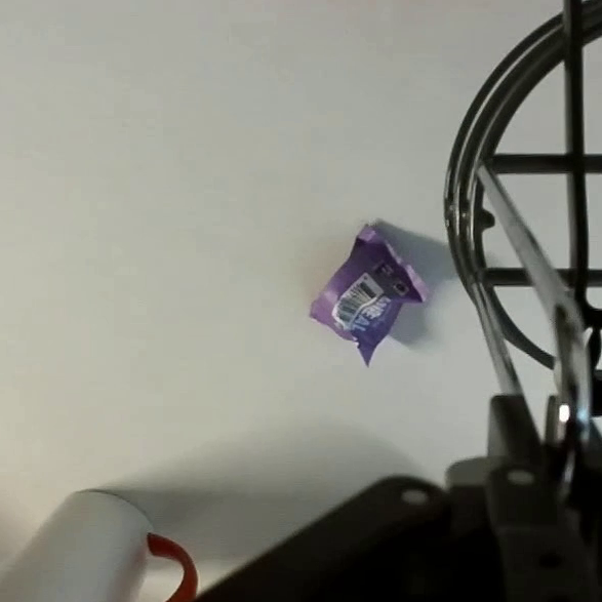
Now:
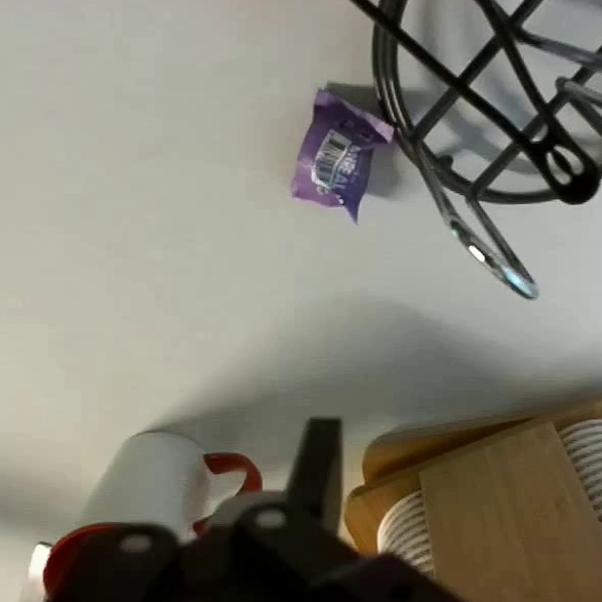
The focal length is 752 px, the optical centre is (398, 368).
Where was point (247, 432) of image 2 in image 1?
[194, 521]
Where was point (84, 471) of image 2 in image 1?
[22, 506]
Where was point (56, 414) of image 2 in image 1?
[8, 448]
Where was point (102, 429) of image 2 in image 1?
[51, 474]
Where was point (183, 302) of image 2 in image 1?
[167, 382]
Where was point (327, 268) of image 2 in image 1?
[325, 393]
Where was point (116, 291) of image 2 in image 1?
[101, 352]
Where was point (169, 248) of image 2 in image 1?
[168, 328]
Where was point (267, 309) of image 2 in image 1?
[252, 413]
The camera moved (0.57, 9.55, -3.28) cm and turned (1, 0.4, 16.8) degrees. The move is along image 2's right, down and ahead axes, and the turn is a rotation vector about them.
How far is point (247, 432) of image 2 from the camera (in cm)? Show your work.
Match in image 1: (194, 521)
Lens distortion: small
Corrected for the turn = (194, 521) rotated by (-1, -0.4, -16.8) degrees = (243, 588)
Parallax in y = 588 - 432 = 156 px
Pixels from centre = 588 - 368 = 220 px
Depth = (focal length * move down - pixels from centre * move ahead) / parallax = (752 * 9.55 - 220 * (-3.28)) / 156 = (7181.6 - (-721.6)) / 156 = 7903.2 / 156 = 50.7 cm
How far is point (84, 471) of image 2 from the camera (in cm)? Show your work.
Match in image 1: (22, 506)
Lens distortion: small
Corrected for the turn = (22, 506) rotated by (-1, -0.4, -16.8) degrees = (72, 624)
Parallax in y = 624 - 471 = 153 px
Pixels from centre = 624 - 368 = 256 px
Depth = (focal length * move down - pixels from centre * move ahead) / parallax = (752 * 9.55 - 256 * (-3.28)) / 153 = (7181.6 - (-839.68)) / 153 = 8021.28 / 153 = 52.4 cm
